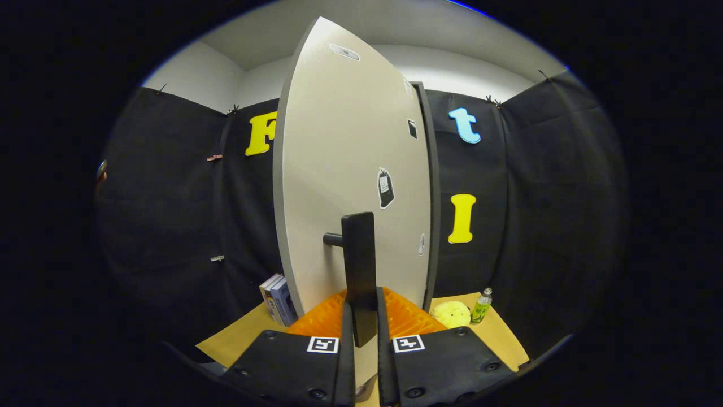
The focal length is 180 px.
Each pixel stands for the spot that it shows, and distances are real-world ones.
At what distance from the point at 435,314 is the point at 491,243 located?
1.982 ft

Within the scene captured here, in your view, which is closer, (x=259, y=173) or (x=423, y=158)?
(x=423, y=158)

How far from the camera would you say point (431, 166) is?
373mm

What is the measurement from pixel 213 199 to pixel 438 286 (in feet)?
4.793

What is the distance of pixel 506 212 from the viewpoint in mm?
842

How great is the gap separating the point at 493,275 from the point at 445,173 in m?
0.795

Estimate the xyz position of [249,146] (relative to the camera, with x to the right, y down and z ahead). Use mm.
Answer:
(-653, -414, 835)

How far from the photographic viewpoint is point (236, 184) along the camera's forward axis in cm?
85.6

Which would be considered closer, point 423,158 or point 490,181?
point 423,158

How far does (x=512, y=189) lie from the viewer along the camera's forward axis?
31.41 inches

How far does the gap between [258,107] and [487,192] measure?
1440 mm

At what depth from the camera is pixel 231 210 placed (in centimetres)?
87.8

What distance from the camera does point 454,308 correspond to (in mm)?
552

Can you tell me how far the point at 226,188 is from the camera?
864 millimetres

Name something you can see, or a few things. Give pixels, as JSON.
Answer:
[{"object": "dark bar handle", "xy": [360, 265]}, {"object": "shoe cabinet door", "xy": [344, 169]}]

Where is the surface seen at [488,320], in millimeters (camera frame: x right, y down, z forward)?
(501, 512, 498)

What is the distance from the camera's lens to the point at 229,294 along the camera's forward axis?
0.818 meters
